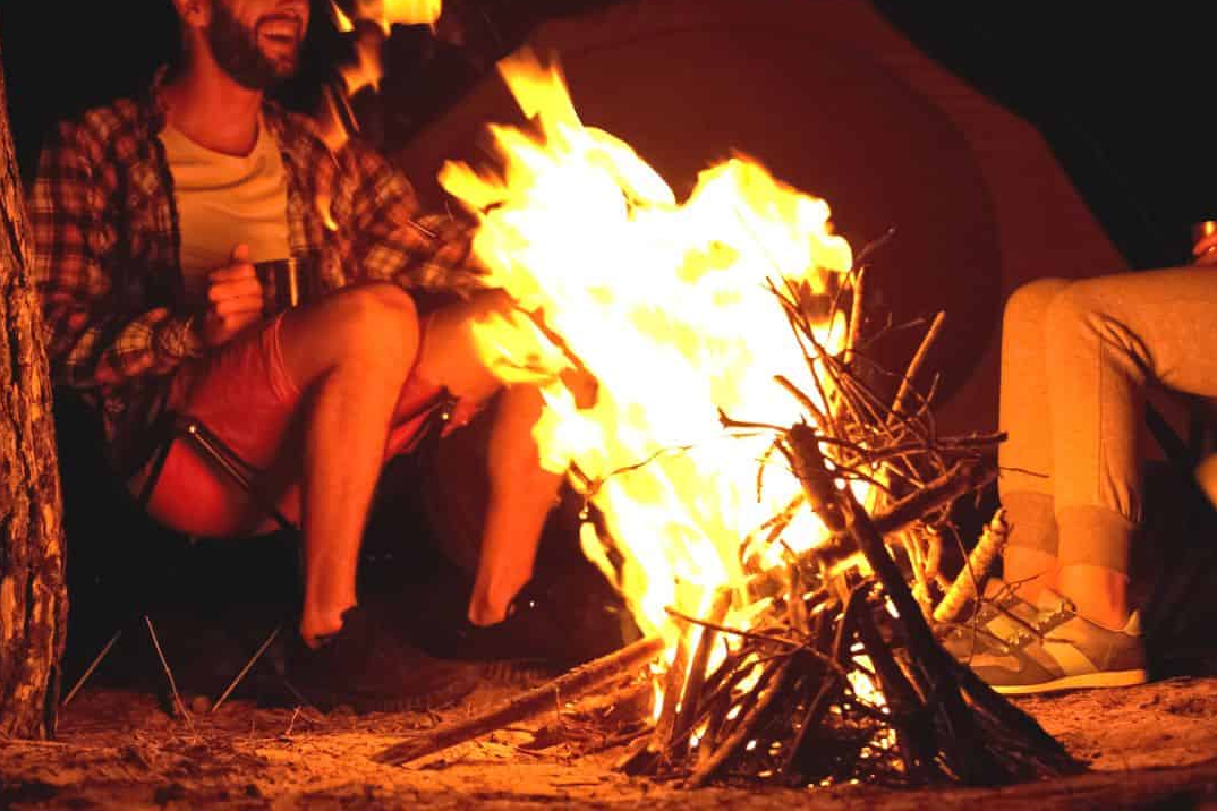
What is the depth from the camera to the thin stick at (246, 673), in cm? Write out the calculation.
Edge pixels: (281, 626), (211, 712)
Actual span parallel to the image plane ~ 22.5 cm
Span in pixels = sqrt((281 - 211)**2 + (712 - 626)**2) = 111 px
Focal length ~ 1580 px
Depth = focal length * actual span / span in pixels = 1580 * 22.5 / 111 = 320.3 cm
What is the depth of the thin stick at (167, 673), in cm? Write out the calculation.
Edge pixels: (143, 616), (191, 725)
Actual span parallel to the image plane ~ 23.7 cm
Span in pixels = sqrt((191 - 143)**2 + (725 - 616)**2) = 119 px
Depth = focal length * actual span / span in pixels = 1580 * 23.7 / 119 = 314.7 cm
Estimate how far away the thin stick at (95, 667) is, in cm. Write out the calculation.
Edge pixels: (120, 630), (62, 706)
Actual span parallel to the image plane ~ 19.3 cm
Span in pixels = sqrt((120 - 62)**2 + (706 - 630)**2) = 96 px
Depth = focal length * actual span / span in pixels = 1580 * 19.3 / 96 = 317.6 cm
